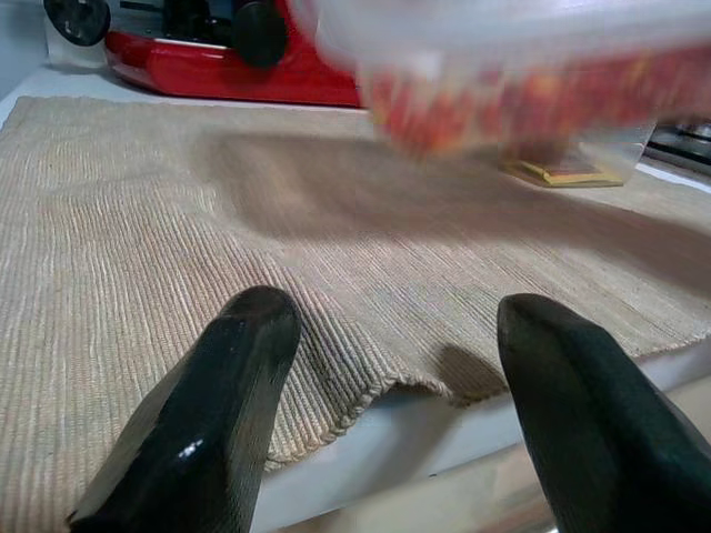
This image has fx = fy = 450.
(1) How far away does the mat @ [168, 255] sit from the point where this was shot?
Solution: 139 millimeters from the camera.
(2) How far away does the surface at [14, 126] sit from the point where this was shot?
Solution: 249 millimeters from the camera.
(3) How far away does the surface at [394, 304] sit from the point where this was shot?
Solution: 134 millimeters from the camera.
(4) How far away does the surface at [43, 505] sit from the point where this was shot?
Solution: 68 millimeters from the camera.
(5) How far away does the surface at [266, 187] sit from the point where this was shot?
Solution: 219 millimeters from the camera.
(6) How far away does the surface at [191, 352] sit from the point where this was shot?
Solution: 70 millimeters from the camera.
